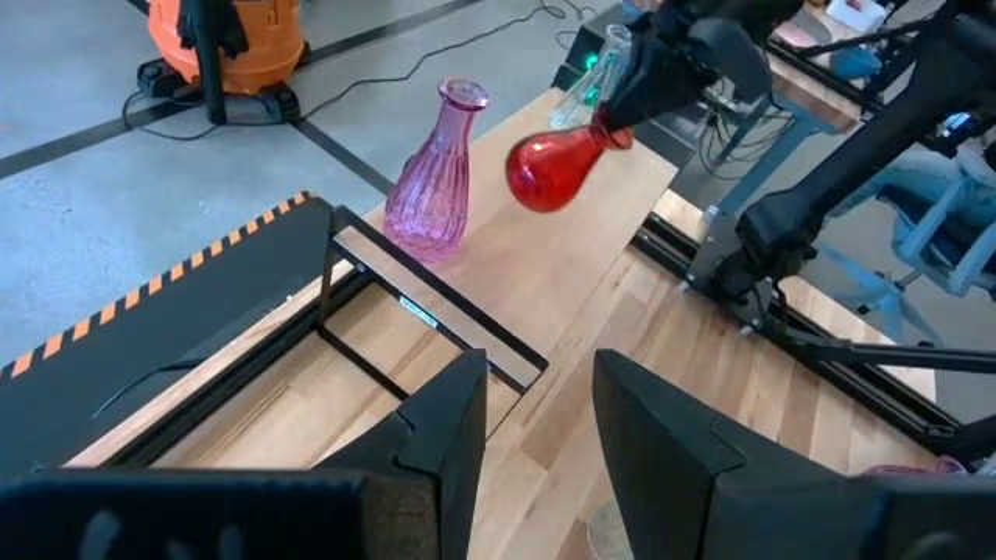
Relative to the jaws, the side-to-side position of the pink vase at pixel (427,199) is 6.9 cm left.
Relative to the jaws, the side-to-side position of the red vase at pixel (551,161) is 2.9 cm right.
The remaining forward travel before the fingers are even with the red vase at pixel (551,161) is 31.7 cm.
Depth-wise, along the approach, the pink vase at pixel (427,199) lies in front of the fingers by 29.4 cm.
